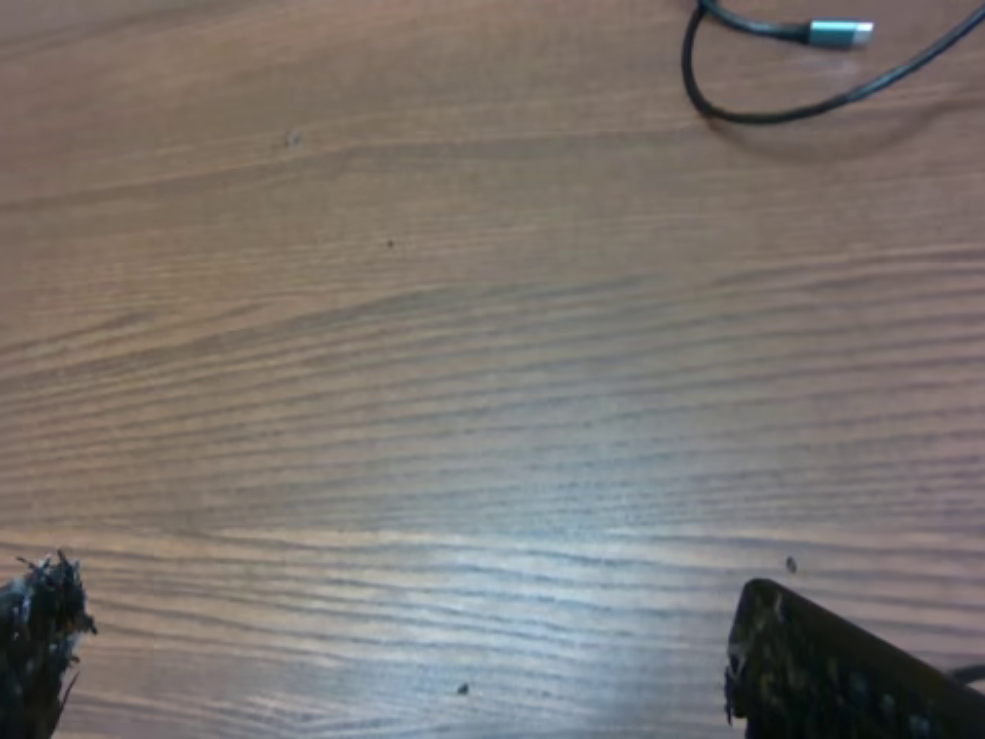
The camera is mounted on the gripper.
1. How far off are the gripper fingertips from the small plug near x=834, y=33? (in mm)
396 mm
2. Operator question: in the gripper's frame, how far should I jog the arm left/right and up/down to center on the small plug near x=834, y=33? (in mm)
right 220 mm / up 86 mm
